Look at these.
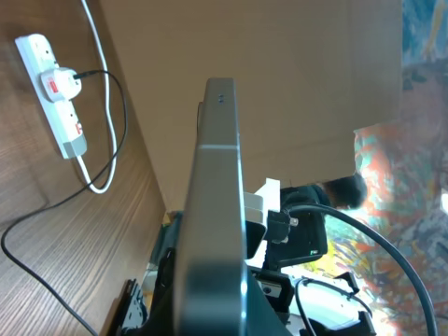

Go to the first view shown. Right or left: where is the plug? left
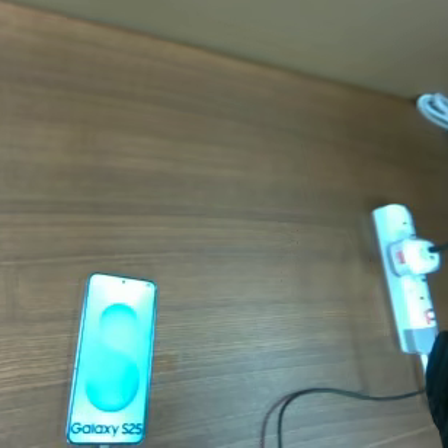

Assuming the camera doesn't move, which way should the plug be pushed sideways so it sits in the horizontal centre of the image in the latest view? left
